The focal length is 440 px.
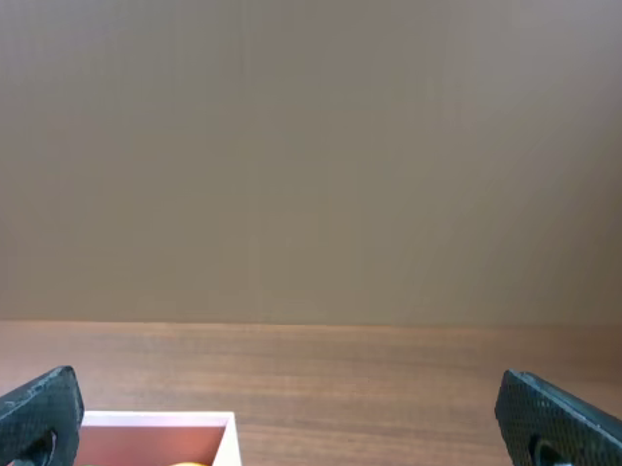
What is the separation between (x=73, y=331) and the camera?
71.8 centimetres

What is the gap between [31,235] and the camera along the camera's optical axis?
722 millimetres

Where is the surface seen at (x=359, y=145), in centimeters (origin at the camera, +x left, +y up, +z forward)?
(-6.5, 11.8, 59.1)

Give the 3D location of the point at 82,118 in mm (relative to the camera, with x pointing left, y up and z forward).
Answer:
(344, 172, 643)

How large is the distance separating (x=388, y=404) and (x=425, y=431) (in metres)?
0.05

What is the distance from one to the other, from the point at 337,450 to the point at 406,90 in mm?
426

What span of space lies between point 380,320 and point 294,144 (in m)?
0.29

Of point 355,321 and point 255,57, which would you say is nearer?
point 255,57

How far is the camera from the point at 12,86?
0.65m

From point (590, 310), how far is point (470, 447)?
32.3cm

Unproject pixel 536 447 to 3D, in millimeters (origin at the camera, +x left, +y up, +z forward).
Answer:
(-43, -41, 84)

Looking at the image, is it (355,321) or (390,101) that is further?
(355,321)

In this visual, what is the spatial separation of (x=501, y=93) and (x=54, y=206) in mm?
685

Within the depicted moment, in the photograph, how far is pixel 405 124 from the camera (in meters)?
0.57

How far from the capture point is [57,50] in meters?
0.62

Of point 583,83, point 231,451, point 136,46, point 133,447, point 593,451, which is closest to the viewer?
point 593,451

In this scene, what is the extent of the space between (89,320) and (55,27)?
1.546 feet

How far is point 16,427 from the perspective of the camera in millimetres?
71

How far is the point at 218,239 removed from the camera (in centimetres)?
66.7

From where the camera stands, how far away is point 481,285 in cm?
62.1

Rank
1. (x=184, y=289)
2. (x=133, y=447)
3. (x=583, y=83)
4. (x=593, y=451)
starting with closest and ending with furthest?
(x=593, y=451), (x=133, y=447), (x=583, y=83), (x=184, y=289)

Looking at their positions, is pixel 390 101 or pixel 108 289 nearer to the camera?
pixel 390 101

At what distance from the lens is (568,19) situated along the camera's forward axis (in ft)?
1.66
